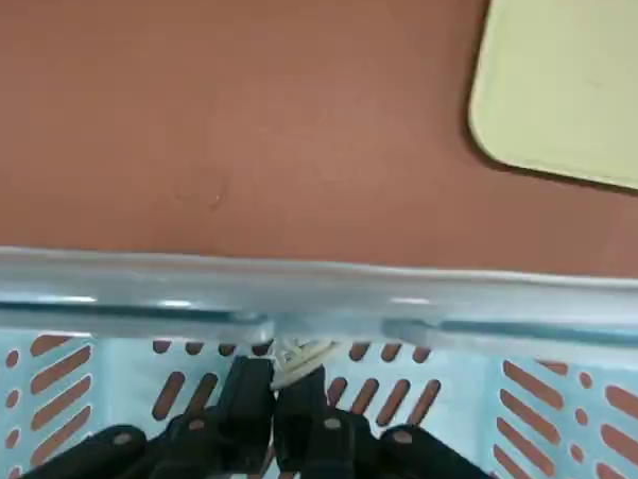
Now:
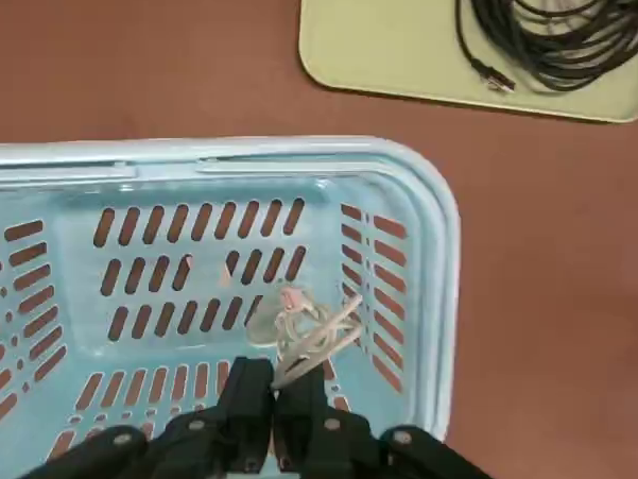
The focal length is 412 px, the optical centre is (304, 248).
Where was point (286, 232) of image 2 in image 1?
[416, 358]
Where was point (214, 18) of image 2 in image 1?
[358, 63]
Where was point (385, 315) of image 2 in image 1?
out of view
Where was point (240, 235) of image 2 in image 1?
[352, 356]
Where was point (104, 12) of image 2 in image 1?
[216, 47]
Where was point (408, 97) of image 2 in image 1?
[612, 186]
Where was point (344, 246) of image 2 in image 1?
[505, 393]
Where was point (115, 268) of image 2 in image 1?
[176, 383]
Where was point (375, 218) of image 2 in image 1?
[611, 387]
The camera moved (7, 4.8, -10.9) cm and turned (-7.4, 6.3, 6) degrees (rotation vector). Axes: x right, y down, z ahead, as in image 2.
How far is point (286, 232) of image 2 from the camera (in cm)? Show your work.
Same point in image 1: (416, 358)
Lens distortion: small
Corrected for the turn = (416, 358) rotated by (7.4, -6.3, -6) degrees = (374, 291)
Shift in x = 374 − 286 = 88 px
Pixels from centre = 374 − 304 = 70 px
Depth = (focal length × move right − pixels from centre × move ahead) ÷ shift = (412 × 7 − 70 × (-10.9)) ÷ 88 = (2884 − (-763)) ÷ 88 = 3647 ÷ 88 = 41.4 cm
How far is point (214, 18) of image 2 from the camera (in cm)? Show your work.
Same point in image 1: (358, 63)
Lens distortion: small
Corrected for the turn = (358, 63) rotated by (7.4, -6.3, -6) degrees = (291, -6)
Shift in x = 291 − 214 = 77 px
Pixels from centre = 291 − 304 = -13 px
Depth = (focal length × move right − pixels from centre × move ahead) ÷ shift = (412 × 7 − (-13) × (-10.9)) ÷ 77 = (2884 − 141.7) ÷ 77 = 2742.3 ÷ 77 = 35.6 cm
